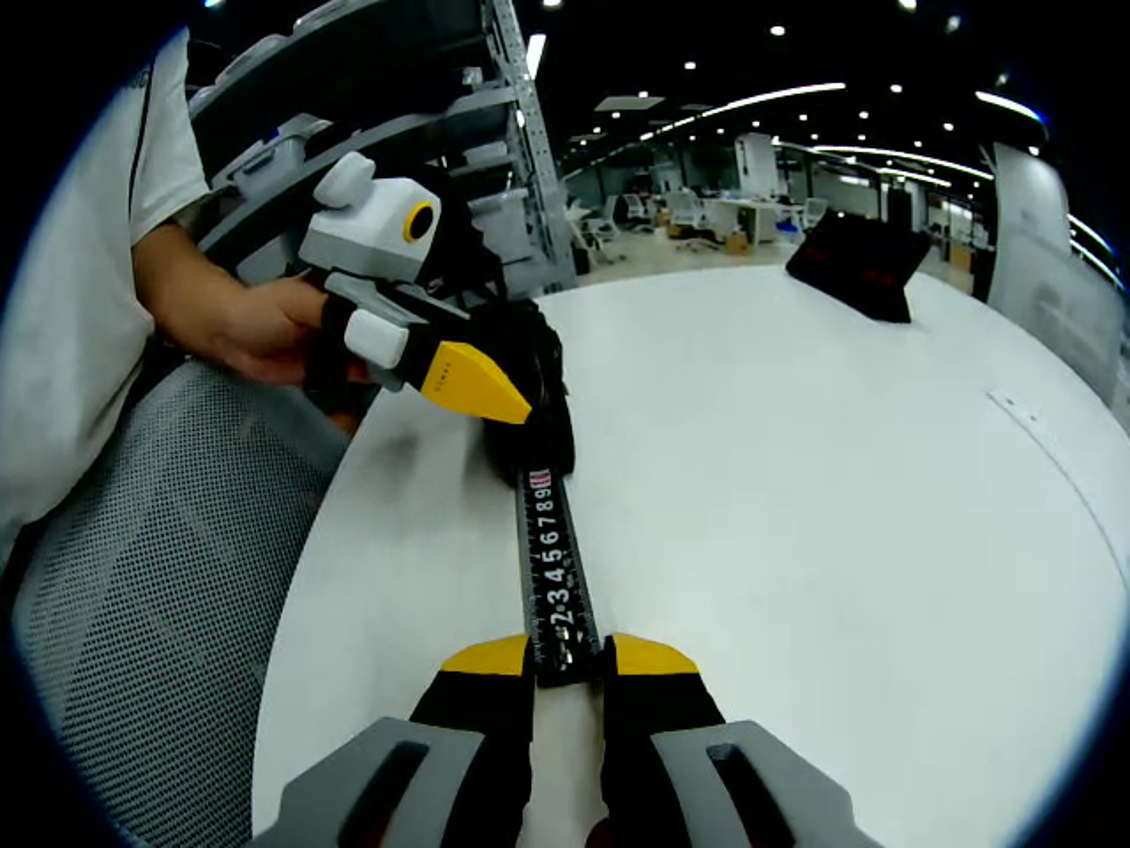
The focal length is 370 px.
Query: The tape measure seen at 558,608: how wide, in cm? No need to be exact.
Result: I'd estimate 2 cm.
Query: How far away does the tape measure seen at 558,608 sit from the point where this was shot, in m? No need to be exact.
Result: 0.12 m from the camera.
